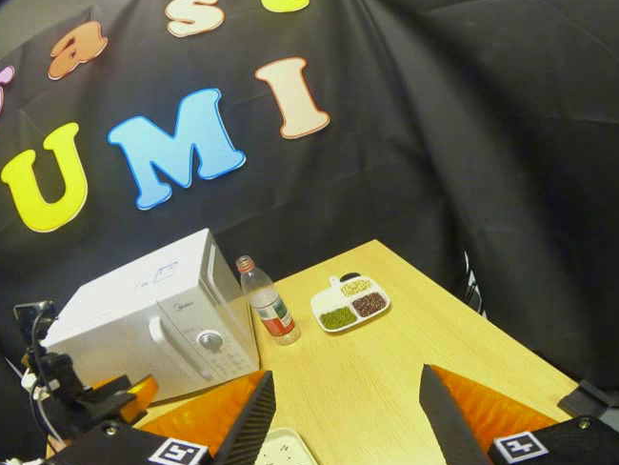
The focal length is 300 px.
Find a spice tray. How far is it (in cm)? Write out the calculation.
Pixel: (354, 299)
Opposite edges: (314, 315), (378, 285)
Apparent size = √((378 - 314)² + (315 - 285)²) = 71 px
True size ≈ 15.4 cm
Distance = focal length × true size / apparent size = 300 × 15.4 / 71 = 65.1 cm
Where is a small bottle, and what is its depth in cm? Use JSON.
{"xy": [252, 277], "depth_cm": 52.3}
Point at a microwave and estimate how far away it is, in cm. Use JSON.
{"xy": [155, 320], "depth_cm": 40.6}
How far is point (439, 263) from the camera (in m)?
1.052
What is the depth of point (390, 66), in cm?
79.9
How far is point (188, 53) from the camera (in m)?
0.646
